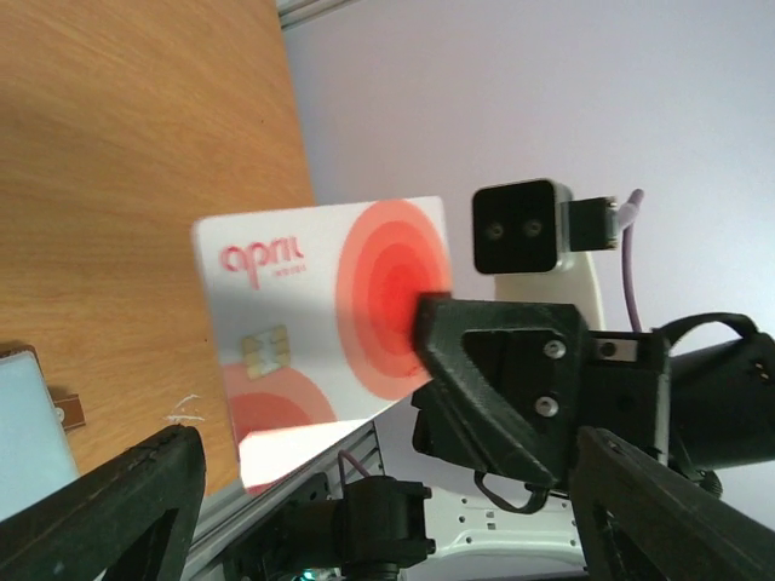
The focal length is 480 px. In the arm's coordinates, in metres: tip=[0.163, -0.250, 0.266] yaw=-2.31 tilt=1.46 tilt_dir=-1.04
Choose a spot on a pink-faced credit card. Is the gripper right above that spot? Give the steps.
Pink-faced credit card: at (313, 289)
Going straight down, the gripper lands at: (311, 466)
Gap right in the picture ≈ -0.024 m
Gap up in the picture ≈ 0.027 m
Picture right, in the arm's axes = (cos(yaw), sin(yaw)) = (cos(-2.31), sin(-2.31)) = (-0.674, -0.739)
Picture up, in the arm's axes = (-sin(yaw), cos(yaw)) = (0.739, -0.674)
Move = gap right * picture right + gap up * picture up = -0.024 * (-0.674, -0.739) + 0.027 * (0.739, -0.674) = (0.036, 0.000) m
Target = tip + move = (0.163, -0.250) + (0.036, 0.000) = (0.199, -0.250) m
Length of the move = sqrt(0.036^2 + 0.000^2) = 0.036 m
Lined up (within 0.02 m)? 0.036 >= 0.02, so no
